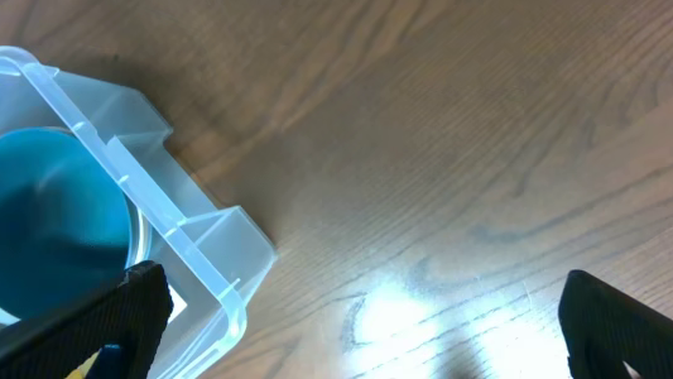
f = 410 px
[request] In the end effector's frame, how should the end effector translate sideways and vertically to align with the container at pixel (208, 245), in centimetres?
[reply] left 11.6 / down 12.6
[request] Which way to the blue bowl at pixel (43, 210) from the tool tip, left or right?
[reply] left
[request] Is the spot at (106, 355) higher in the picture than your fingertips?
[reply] No.
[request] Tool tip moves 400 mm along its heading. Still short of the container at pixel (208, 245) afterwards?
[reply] No.
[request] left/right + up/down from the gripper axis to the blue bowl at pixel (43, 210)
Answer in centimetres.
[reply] left 31.6 / down 15.1
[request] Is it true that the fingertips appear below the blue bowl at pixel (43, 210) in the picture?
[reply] Yes.
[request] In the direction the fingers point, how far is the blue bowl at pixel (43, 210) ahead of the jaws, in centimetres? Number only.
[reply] 26.9
